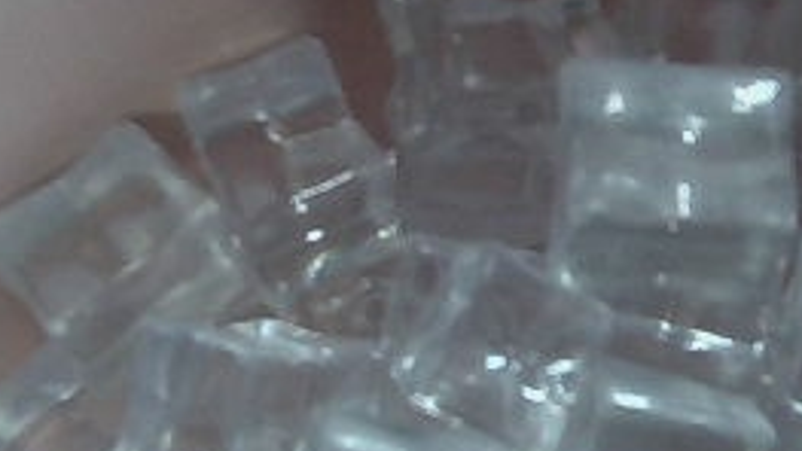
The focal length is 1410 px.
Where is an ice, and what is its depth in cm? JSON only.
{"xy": [675, 227], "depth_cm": 15.4}
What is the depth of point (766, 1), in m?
0.16
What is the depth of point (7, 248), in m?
0.17
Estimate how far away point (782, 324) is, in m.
0.17
